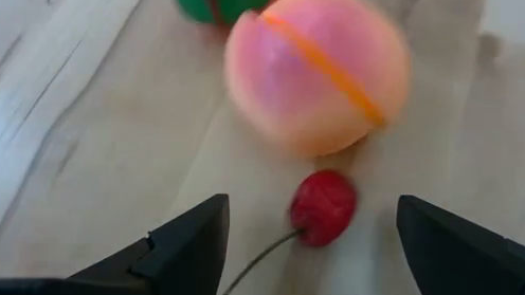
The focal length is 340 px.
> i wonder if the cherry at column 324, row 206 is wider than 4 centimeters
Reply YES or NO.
NO
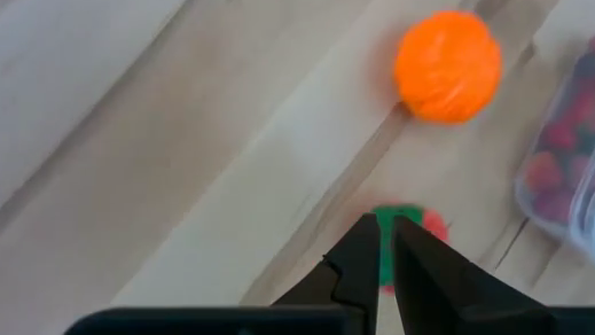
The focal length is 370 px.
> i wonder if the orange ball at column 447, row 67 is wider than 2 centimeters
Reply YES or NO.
YES
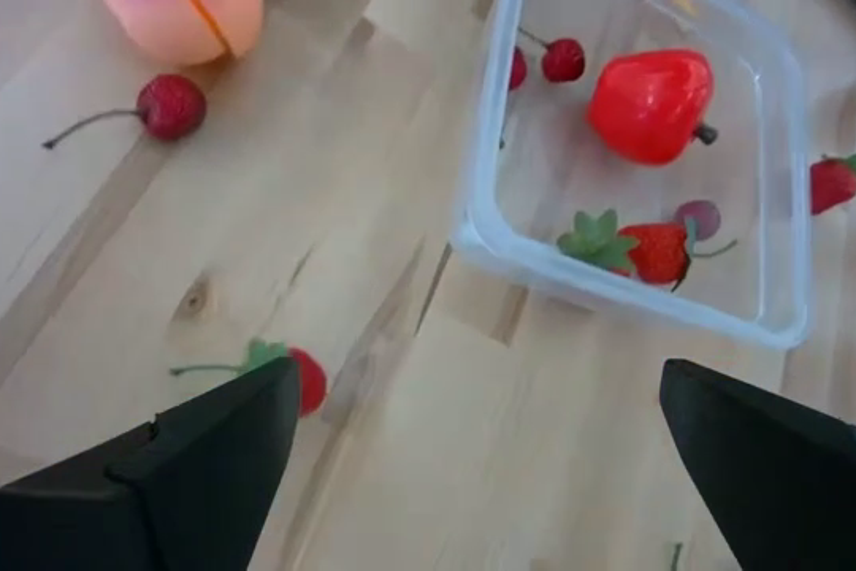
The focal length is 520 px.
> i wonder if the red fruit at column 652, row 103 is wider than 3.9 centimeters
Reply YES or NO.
YES
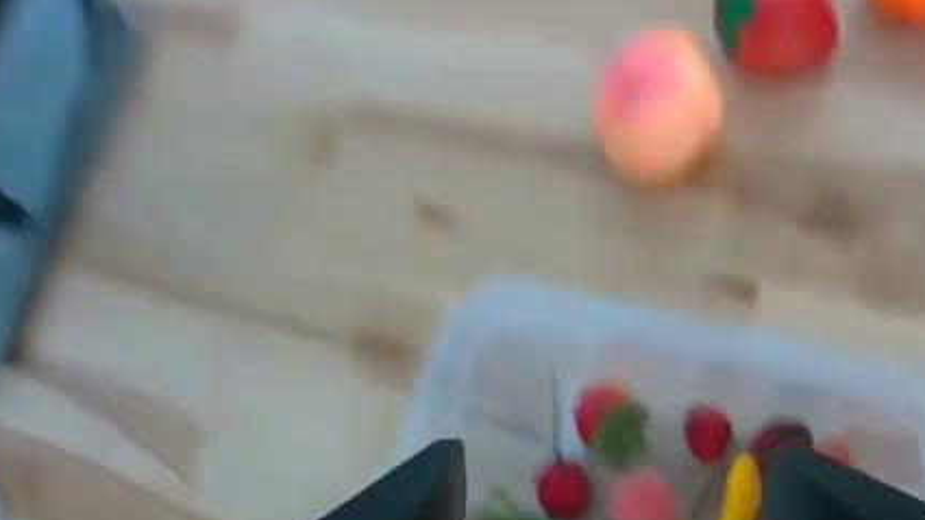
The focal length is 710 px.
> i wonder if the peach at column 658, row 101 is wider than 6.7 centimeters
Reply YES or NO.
NO
